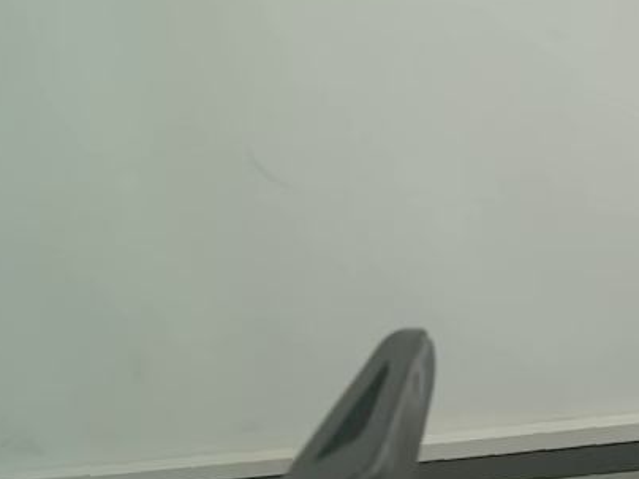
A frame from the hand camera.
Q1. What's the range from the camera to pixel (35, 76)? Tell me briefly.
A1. About 72.4 centimeters from the camera.

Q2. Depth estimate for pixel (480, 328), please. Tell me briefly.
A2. About 69.8 centimeters from the camera.

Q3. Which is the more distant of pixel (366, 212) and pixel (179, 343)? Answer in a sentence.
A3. It would be pixel (179, 343).

